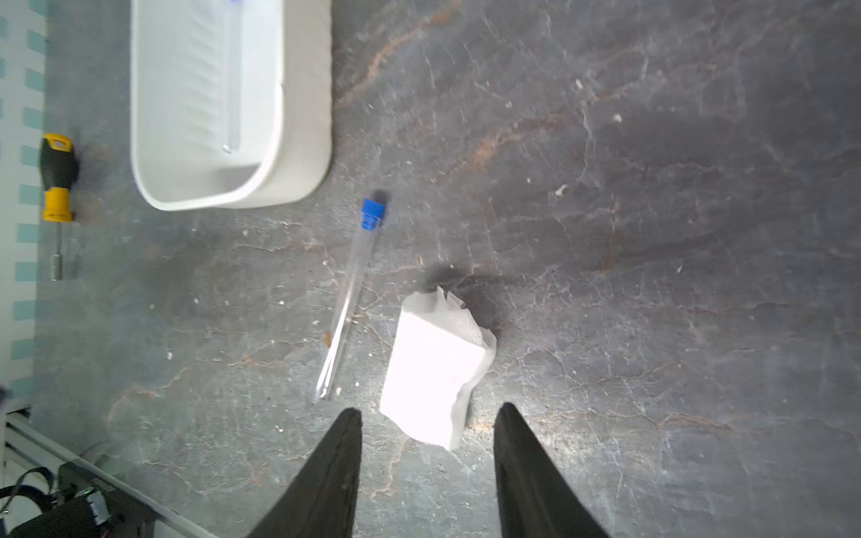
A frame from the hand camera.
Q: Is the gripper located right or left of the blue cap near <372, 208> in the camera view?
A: Right
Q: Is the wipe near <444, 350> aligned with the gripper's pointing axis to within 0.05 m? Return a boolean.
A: True
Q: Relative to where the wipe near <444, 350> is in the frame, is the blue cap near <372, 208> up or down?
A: Up
